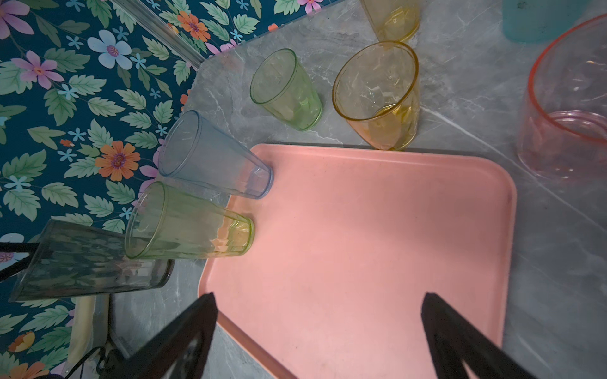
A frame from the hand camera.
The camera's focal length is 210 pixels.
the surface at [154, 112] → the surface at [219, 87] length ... 26.6 centimetres
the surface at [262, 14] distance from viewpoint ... 52.6 centimetres
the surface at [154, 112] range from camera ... 66.4 centimetres
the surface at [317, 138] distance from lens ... 33.8 centimetres
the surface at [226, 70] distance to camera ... 58.3 centimetres
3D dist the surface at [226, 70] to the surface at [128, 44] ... 29.8 centimetres
